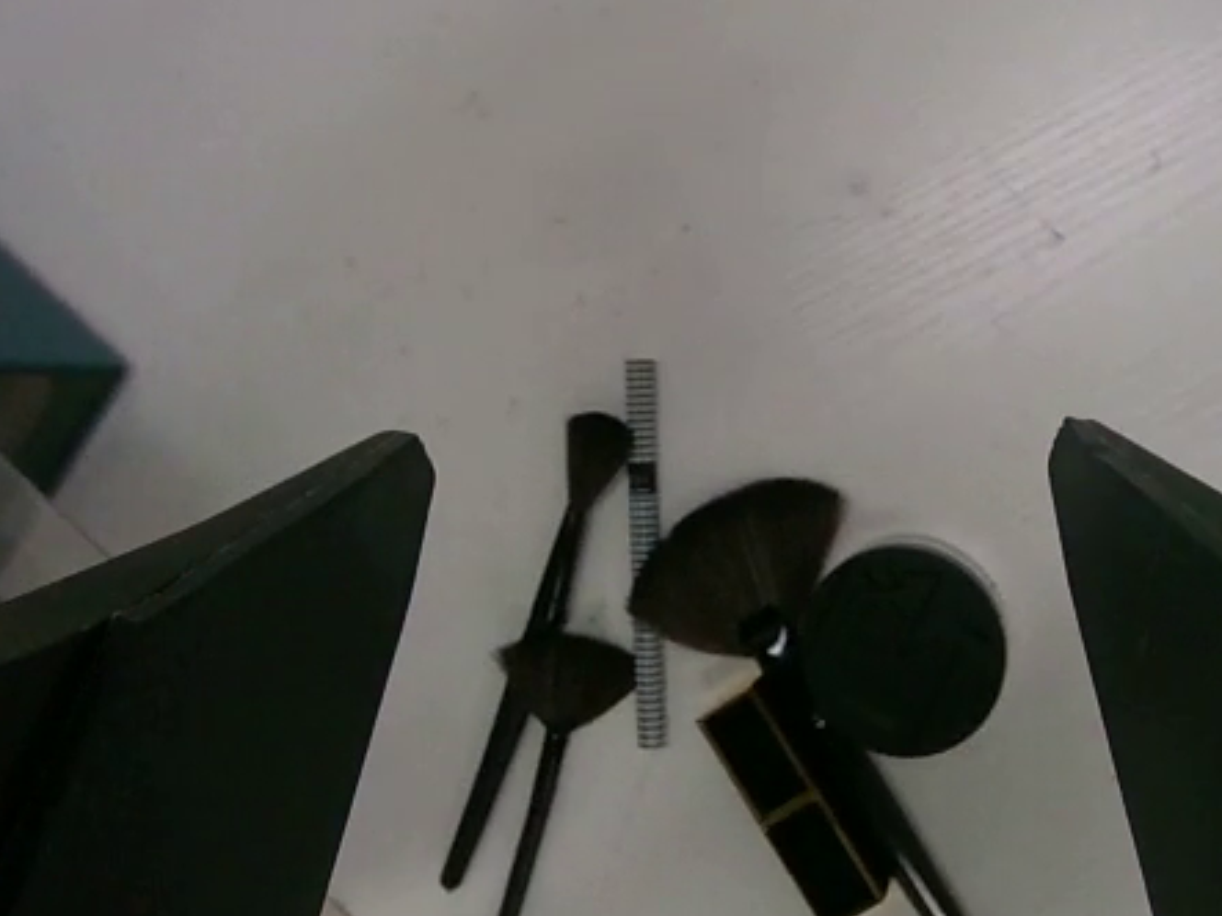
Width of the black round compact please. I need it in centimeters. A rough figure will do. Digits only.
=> 6
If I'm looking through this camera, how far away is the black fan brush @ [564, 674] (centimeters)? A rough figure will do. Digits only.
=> 37
